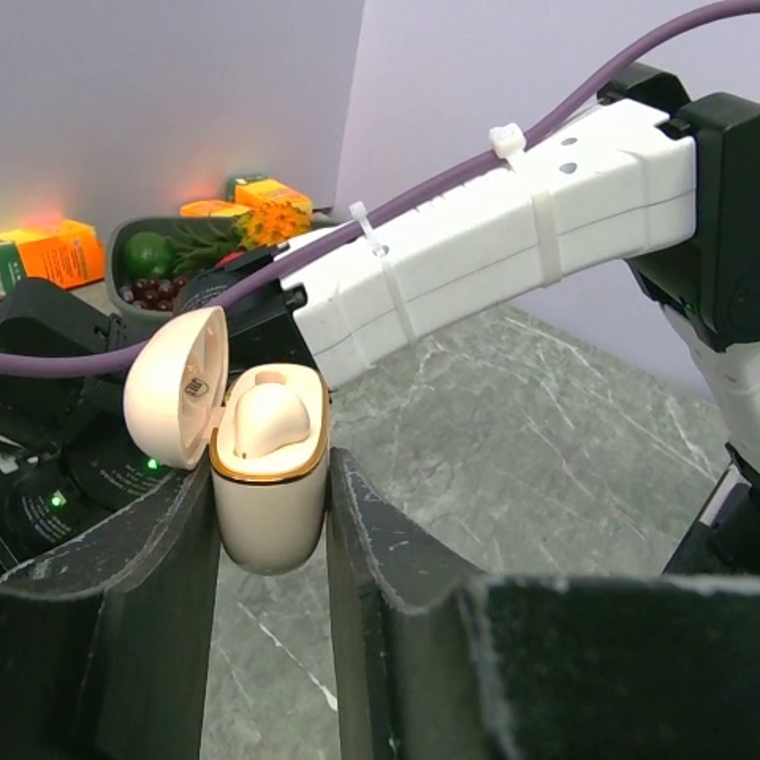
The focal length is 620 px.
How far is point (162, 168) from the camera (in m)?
0.86
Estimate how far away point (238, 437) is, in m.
0.12
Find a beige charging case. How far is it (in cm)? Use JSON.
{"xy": [265, 431], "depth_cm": 11.6}
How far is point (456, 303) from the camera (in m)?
0.27
